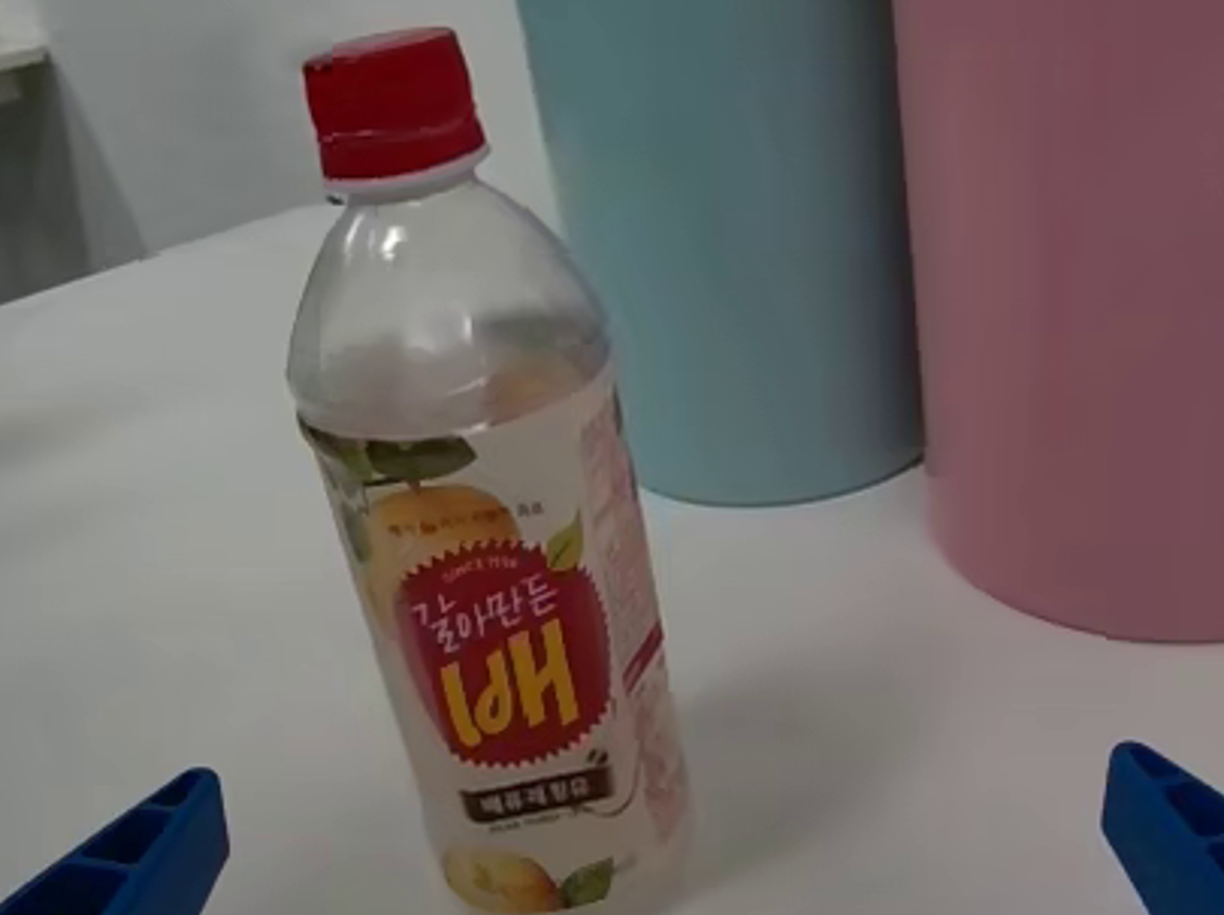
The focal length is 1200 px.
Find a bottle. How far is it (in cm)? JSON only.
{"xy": [460, 418], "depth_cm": 22.5}
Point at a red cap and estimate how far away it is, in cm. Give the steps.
Location: (397, 101)
Endpoints: (315, 122), (469, 89)
Size in pixels = √((469 − 315)² + (122 − 89)²) = 157 px
True size ≈ 2.9 cm
Depth = focal length × true size / size in pixels = 1200 × 2.9 / 157 = 22.2 cm
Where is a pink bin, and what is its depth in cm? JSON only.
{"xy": [1152, 140], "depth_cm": 28.6}
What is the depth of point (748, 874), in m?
0.300
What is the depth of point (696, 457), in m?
0.453
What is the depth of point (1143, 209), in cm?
29.6
